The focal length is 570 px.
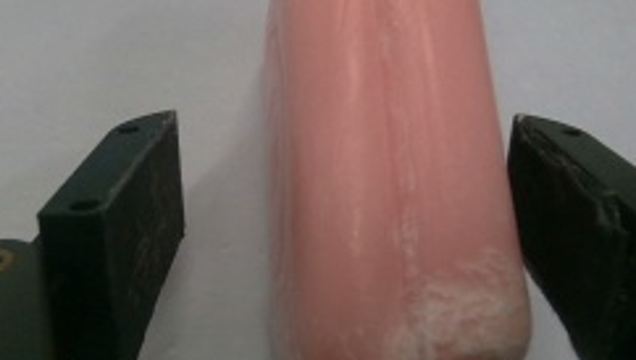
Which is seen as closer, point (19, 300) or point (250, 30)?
point (19, 300)

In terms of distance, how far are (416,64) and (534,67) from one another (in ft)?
0.25

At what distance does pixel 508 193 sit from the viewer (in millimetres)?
74

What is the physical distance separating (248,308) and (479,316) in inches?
2.31

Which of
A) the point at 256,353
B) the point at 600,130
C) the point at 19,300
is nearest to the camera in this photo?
the point at 19,300

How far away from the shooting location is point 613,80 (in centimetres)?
14.2

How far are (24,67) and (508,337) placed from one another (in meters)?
0.11

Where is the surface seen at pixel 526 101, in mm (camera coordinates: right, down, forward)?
(50, -19, 137)

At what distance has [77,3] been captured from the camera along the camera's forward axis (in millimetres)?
126

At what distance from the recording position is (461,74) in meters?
0.08

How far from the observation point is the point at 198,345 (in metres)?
0.11

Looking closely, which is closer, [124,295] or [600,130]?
[124,295]

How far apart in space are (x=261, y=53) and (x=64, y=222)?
0.241 ft

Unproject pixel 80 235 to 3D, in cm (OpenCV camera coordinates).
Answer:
(-2.9, 0.7, 6.8)

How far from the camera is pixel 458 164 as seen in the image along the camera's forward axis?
0.235 ft

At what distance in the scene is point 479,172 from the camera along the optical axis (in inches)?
2.85

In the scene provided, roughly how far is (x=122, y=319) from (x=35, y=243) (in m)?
0.01

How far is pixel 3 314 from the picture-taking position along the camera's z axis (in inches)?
2.36

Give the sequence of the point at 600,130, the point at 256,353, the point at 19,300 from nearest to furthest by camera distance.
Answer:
the point at 19,300 < the point at 256,353 < the point at 600,130

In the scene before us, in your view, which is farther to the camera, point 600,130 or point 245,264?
point 600,130

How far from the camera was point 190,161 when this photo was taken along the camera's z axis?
12.1 centimetres

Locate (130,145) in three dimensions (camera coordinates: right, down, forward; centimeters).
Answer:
(-2.8, -0.5, 8.4)
